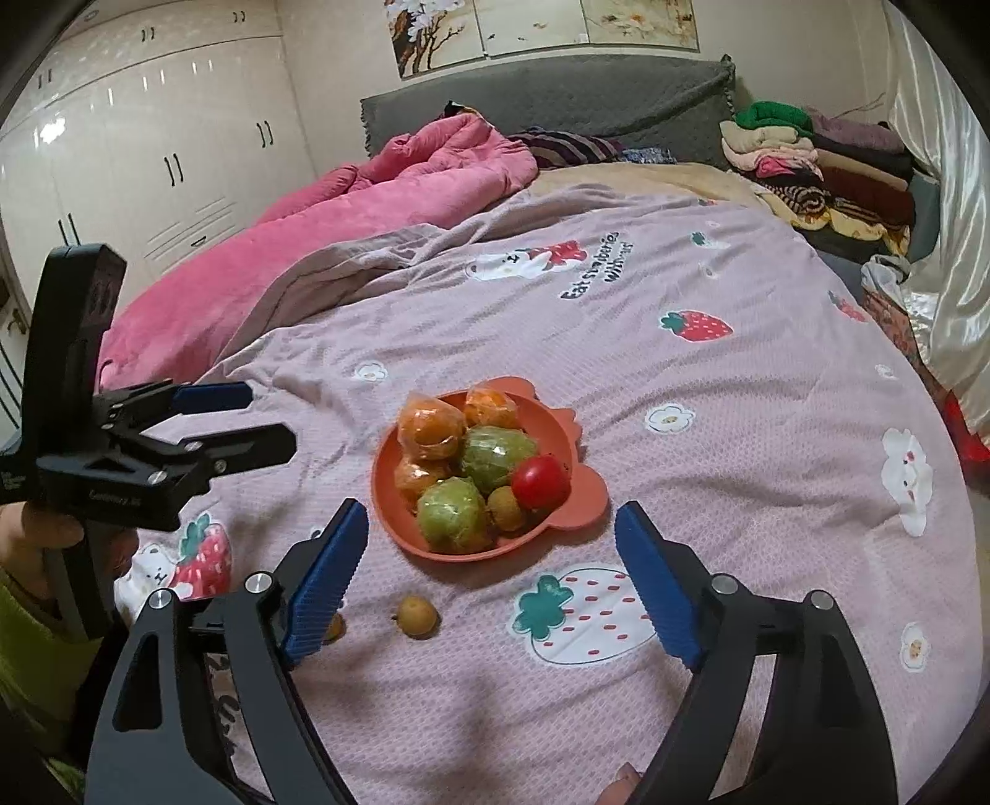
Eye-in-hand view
To fit around the red tomato @ (x=541, y=485), the fingers should spread 1.3 inches.
The pink quilt @ (x=441, y=174) appears at a camera distance of 29.7 inches.
The straight-line distance between the red tomato @ (x=541, y=485) and the bowl @ (x=555, y=428) is 2.5 inches.
In this photo, of the bowl @ (x=555, y=428) and the red tomato @ (x=541, y=485), the more distant one is the bowl.
